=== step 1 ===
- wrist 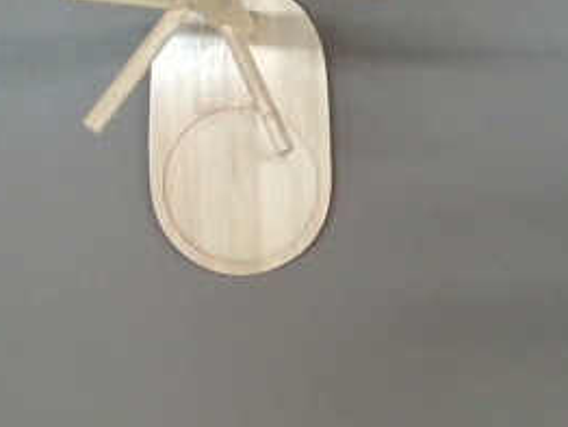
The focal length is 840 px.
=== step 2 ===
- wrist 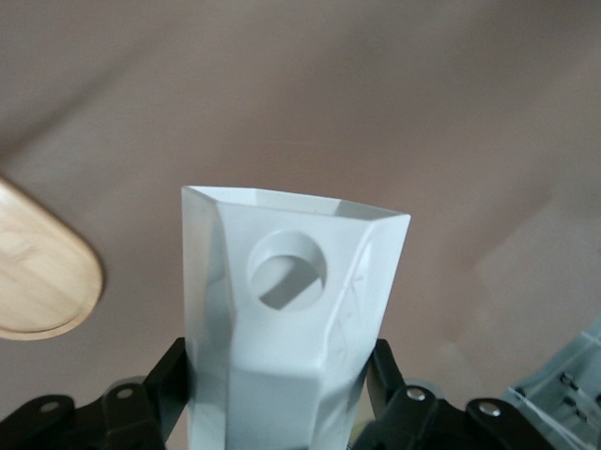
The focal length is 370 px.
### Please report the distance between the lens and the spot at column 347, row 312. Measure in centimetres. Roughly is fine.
12

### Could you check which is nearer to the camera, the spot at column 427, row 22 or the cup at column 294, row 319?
cup at column 294, row 319

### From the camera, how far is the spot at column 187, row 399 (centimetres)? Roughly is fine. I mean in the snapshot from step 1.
67

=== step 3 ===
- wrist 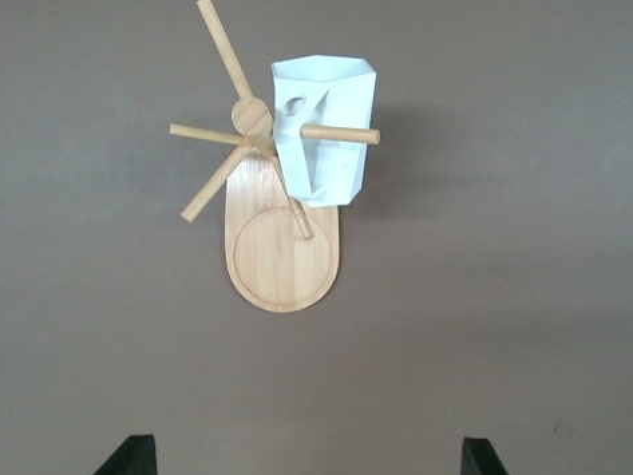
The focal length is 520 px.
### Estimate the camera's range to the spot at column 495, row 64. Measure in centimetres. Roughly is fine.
62

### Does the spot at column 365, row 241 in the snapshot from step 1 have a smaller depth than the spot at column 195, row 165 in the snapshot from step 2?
no

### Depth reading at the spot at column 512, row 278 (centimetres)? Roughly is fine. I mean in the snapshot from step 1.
65

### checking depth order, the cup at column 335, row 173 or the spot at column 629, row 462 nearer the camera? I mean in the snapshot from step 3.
cup at column 335, row 173

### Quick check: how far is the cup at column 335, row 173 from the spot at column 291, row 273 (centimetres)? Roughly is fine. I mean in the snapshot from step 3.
24

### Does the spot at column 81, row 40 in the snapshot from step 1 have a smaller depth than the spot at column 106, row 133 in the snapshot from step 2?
no

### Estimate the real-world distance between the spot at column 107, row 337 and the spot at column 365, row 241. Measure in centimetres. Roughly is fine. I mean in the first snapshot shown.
22

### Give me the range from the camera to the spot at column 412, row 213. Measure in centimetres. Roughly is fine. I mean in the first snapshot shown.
65

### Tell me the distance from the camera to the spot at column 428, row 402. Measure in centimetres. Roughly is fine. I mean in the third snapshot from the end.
67

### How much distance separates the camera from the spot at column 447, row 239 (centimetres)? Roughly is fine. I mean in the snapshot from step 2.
53

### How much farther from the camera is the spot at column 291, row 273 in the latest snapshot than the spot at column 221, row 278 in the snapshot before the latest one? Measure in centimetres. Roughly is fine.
52

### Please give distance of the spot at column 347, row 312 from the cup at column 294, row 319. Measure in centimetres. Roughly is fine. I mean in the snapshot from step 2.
2

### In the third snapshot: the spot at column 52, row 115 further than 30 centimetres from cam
yes

